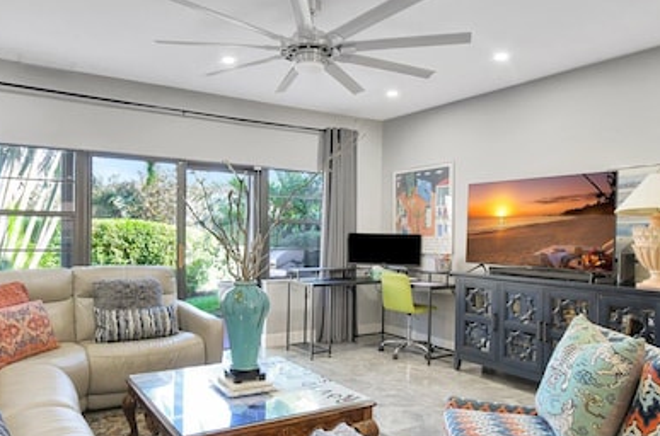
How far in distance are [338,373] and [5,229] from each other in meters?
3.06

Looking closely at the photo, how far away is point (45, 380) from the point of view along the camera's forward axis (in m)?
2.52

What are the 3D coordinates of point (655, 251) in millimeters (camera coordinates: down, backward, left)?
(223, -3387, -2093)

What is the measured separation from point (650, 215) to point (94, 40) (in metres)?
4.00

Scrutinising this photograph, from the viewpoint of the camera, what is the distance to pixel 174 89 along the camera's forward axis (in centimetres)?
483

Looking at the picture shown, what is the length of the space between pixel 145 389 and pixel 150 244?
238cm

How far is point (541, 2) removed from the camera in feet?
10.1

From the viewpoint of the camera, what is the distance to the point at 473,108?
5193 mm

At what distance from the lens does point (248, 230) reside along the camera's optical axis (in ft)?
17.5

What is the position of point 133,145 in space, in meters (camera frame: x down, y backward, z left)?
(-0.66, -4.58, 1.80)

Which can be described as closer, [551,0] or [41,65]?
[551,0]

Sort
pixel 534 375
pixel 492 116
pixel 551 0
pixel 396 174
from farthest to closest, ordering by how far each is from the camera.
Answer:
pixel 396 174
pixel 492 116
pixel 534 375
pixel 551 0

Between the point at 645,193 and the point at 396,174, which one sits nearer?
the point at 645,193

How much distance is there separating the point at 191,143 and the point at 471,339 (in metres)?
3.19

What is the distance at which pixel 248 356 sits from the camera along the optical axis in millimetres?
2582

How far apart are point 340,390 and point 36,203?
10.5ft

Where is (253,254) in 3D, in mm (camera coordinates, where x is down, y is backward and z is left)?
(196, -2636, 409)

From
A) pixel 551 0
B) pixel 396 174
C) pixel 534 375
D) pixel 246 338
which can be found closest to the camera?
pixel 246 338

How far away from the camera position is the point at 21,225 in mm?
4110

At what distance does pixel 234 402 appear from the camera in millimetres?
2354

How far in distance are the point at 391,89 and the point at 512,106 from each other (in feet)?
3.66

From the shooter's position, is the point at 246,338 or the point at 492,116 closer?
the point at 246,338

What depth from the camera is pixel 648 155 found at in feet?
12.6
